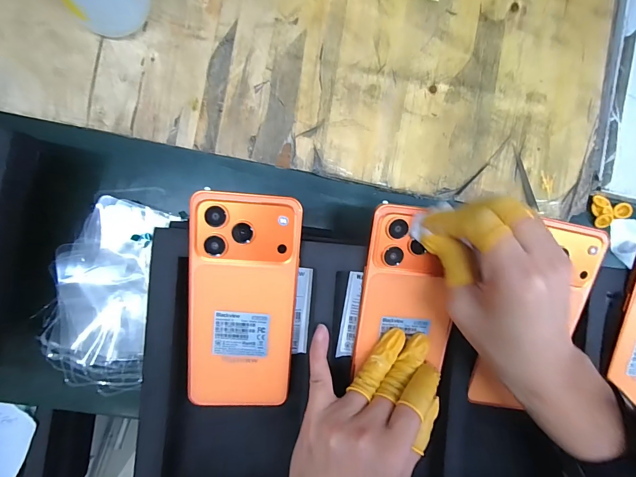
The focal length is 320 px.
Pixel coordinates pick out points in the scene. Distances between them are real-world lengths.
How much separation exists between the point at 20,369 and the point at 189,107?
331mm

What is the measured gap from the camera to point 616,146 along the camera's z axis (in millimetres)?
409

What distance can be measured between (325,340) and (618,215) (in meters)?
0.46

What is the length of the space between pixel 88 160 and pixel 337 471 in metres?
0.38

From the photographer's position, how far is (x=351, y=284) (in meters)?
0.27

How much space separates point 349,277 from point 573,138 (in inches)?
14.39

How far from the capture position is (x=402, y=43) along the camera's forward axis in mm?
381

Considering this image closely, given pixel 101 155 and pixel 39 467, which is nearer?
pixel 101 155

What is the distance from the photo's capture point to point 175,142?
35.3 cm

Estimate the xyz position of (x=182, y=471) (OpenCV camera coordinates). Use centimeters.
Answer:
(-10.6, 18.2, 25.1)

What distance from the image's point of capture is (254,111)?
1.178ft

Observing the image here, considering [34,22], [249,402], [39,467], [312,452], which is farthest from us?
[39,467]

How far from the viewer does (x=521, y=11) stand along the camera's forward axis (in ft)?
1.30

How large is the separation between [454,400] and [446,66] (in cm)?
36.3

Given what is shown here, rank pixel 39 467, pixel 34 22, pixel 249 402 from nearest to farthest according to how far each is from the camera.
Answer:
pixel 249 402, pixel 34 22, pixel 39 467

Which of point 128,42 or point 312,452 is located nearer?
point 312,452

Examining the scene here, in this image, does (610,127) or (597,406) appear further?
(610,127)

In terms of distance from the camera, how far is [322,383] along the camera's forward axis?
0.23 meters

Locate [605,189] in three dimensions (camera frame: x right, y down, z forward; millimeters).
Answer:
(367, -63, 411)

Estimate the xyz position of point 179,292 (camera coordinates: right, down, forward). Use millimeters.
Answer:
(-99, 39, 231)

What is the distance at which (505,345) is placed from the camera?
0.19 meters

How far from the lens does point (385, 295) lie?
247mm

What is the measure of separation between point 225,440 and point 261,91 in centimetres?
34.3
